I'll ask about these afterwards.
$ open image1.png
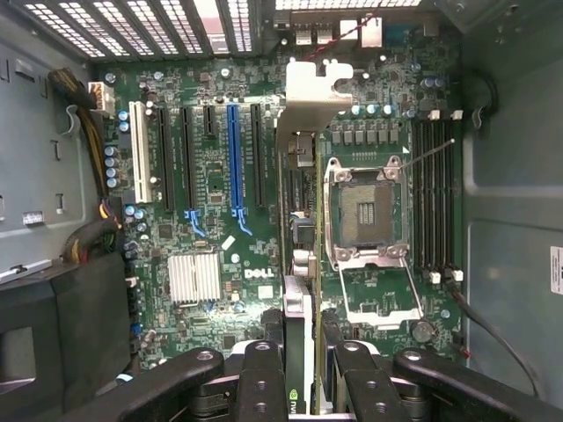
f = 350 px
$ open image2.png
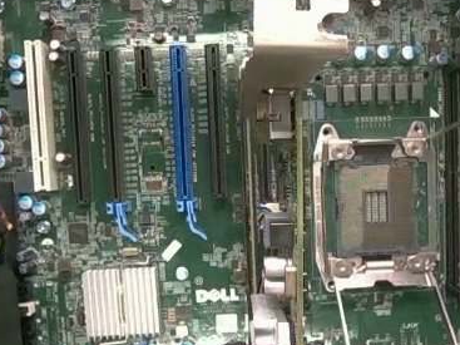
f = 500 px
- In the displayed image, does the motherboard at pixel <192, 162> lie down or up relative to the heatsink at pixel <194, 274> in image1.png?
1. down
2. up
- 2
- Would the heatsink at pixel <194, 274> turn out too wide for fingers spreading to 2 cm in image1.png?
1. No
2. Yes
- 2
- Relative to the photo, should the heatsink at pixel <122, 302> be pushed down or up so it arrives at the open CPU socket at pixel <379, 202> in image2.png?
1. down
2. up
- 2
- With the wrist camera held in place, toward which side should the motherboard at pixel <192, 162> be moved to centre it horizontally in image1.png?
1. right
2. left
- 1
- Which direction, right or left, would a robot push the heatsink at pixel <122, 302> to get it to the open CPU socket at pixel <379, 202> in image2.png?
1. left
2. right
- 2
